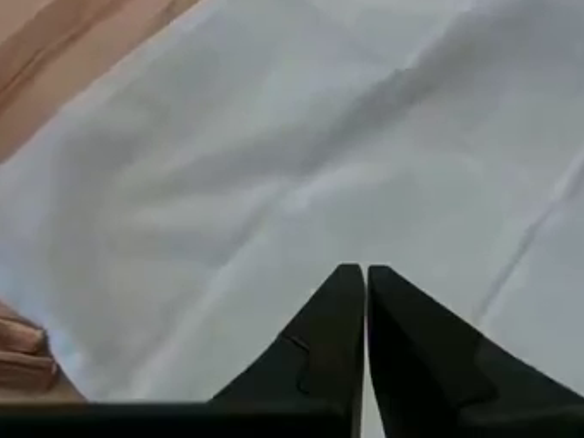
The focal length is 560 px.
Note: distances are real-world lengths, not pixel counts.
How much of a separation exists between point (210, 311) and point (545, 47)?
10.54 inches

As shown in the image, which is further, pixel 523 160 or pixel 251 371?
pixel 523 160

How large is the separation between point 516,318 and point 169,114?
0.699 ft

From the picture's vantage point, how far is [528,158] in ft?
1.057

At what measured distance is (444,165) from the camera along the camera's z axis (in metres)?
0.311

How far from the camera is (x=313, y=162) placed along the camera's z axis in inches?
11.77

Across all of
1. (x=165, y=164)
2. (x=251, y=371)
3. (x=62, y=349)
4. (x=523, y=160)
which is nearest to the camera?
(x=251, y=371)

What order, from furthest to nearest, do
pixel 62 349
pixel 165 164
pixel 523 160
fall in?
pixel 523 160 > pixel 165 164 > pixel 62 349

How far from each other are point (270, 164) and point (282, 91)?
0.144ft

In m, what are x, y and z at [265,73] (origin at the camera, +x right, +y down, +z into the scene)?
(-0.015, -0.082, 0.309)

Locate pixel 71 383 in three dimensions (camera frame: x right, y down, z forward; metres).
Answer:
(-0.097, 0.072, 0.251)

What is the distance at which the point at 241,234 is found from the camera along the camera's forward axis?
0.924 ft

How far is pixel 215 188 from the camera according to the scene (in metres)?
0.286

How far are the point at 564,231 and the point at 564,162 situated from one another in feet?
0.144

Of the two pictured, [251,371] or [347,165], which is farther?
[347,165]

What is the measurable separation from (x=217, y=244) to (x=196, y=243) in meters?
0.010

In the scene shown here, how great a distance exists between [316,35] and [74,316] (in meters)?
0.200

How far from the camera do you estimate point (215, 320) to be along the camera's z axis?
0.269 metres

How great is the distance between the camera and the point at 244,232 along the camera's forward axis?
0.282 metres

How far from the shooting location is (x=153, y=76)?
11.70 inches

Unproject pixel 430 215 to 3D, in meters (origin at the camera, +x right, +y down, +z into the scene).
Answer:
(0.076, -0.002, 0.302)

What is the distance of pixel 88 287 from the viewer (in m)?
0.263

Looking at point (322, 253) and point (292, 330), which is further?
point (322, 253)
